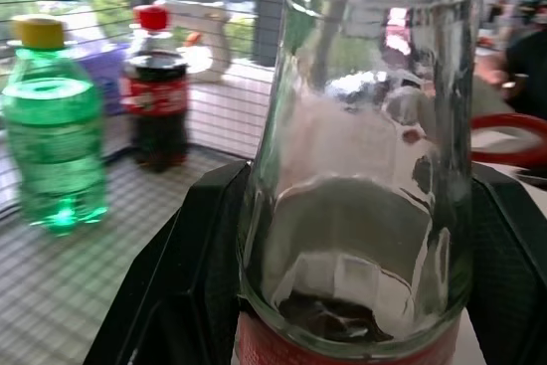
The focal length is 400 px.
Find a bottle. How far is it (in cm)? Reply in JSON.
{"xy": [51, 100], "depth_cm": 25.4}
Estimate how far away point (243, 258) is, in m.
0.071
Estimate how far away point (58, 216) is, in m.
0.293
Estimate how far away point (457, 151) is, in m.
0.070
